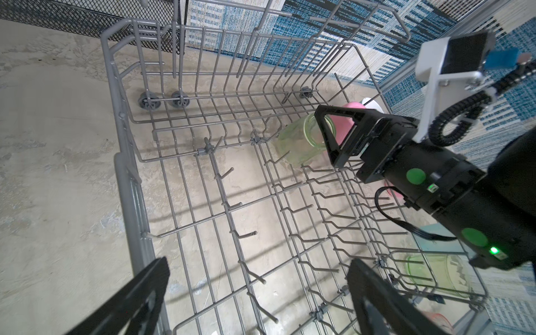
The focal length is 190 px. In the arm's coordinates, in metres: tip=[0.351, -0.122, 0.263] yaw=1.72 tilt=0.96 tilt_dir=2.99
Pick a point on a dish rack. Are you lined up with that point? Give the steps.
Dish rack: pixel (281, 231)
Where the gripper would land if it went straight down: (195, 261)
Gap right in the image: about 0.156 m
Gap up in the image: about 0.048 m
Image right, in the arm's axes = (cos(yaw), sin(yaw)) = (cos(1.72), sin(1.72)) = (-0.149, 0.989)
Image up, in the arm's axes = (-sin(yaw), cos(yaw)) = (-0.989, -0.149)
Move = gap right * image right + gap up * image up = 0.156 * (-0.149, 0.989) + 0.048 * (-0.989, -0.149) = (-0.071, 0.147) m
New position = tip + move = (0.351, -0.122) + (-0.071, 0.147) = (0.280, 0.025) m
Length of the move = sqrt((-0.071)^2 + 0.147^2) = 0.163 m
Lined up (within 0.02 m)? 0.163 >= 0.02, so no
